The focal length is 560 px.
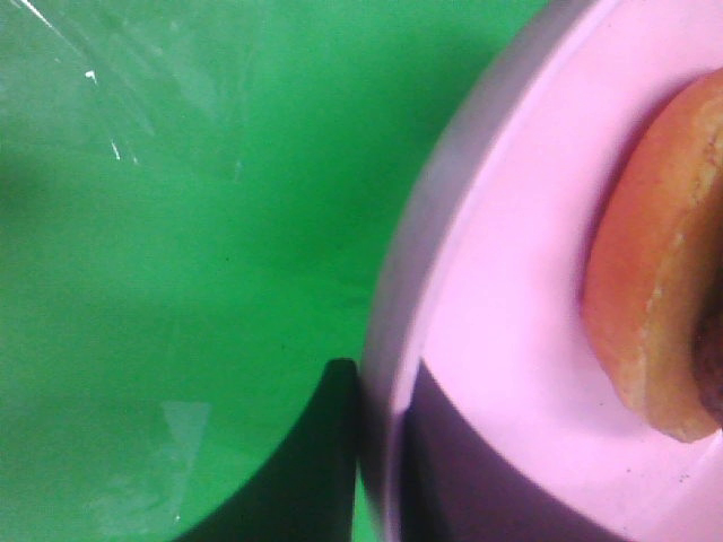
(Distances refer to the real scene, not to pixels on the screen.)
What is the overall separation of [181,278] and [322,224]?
5.6 cm

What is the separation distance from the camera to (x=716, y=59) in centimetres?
13.3

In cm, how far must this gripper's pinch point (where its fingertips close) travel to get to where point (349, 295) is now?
11.5

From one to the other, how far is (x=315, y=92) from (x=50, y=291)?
107 millimetres

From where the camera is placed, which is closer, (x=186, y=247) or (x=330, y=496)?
(x=330, y=496)

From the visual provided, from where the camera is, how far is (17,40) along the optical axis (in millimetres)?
150

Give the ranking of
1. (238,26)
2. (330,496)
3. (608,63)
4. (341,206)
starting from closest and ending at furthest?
1. (330,496)
2. (608,63)
3. (238,26)
4. (341,206)

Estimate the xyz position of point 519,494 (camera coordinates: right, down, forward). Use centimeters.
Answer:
(2.0, 3.1, 7.1)

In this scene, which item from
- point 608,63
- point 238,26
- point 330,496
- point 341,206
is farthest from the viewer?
point 341,206

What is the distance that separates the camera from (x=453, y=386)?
0.126 m

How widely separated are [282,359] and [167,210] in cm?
7.7

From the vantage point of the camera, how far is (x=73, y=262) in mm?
174

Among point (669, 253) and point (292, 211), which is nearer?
point (669, 253)

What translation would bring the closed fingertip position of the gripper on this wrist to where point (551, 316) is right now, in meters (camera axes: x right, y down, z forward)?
(0.047, -0.015, 0.021)

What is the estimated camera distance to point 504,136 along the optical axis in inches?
3.24

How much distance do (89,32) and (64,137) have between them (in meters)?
0.030

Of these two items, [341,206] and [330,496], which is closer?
[330,496]

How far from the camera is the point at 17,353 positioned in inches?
6.78

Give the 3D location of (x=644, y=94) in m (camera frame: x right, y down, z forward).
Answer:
(0.063, -0.035, 0.128)

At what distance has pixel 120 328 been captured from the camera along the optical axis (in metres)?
0.187

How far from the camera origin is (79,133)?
0.166 m

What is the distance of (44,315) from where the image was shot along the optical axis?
0.570ft

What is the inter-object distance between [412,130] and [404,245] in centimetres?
13.6

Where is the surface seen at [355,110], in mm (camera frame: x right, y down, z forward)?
(-3, -52, 209)

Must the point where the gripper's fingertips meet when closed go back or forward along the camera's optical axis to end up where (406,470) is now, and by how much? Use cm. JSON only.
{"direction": "back", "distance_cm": 2.8}

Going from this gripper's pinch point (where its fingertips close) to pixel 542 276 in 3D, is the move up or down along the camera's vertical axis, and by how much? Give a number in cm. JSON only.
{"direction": "up", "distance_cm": 2.5}

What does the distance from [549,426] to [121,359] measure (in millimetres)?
136
